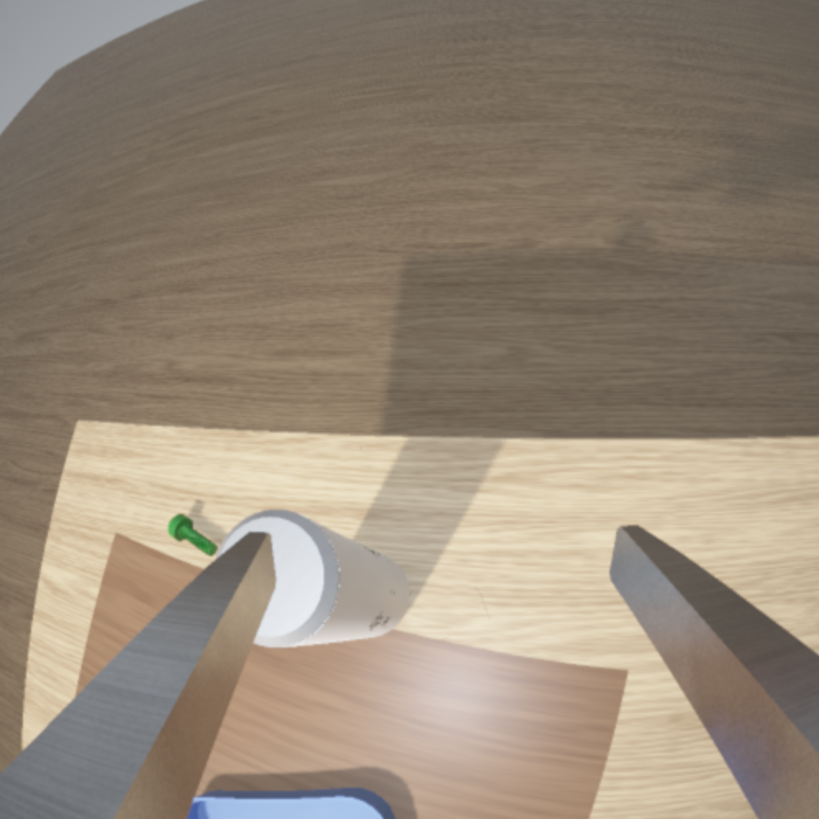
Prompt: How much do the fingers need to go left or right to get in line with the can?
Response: left by 3.8 centimetres

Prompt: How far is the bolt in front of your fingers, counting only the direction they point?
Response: approx. 19.0 centimetres

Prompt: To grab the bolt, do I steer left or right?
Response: left

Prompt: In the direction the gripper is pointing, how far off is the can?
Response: approx. 4.7 centimetres

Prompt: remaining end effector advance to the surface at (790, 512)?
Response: approx. 12.5 centimetres

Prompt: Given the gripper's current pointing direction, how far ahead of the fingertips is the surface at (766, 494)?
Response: approx. 13.7 centimetres

